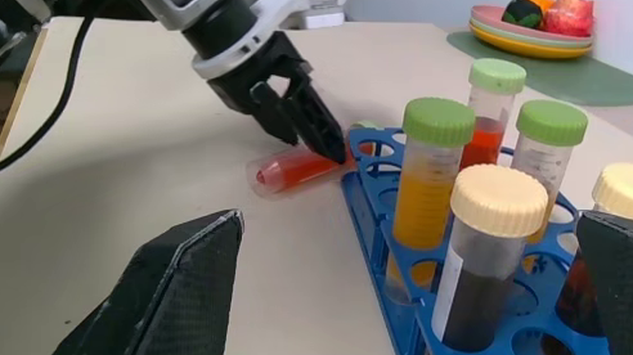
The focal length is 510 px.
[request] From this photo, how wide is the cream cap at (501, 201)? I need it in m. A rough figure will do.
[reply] 0.03
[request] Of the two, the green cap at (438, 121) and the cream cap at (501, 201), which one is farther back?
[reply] green cap
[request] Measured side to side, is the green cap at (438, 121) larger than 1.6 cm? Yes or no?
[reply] Yes.
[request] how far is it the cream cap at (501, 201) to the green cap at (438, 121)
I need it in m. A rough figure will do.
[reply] 0.07
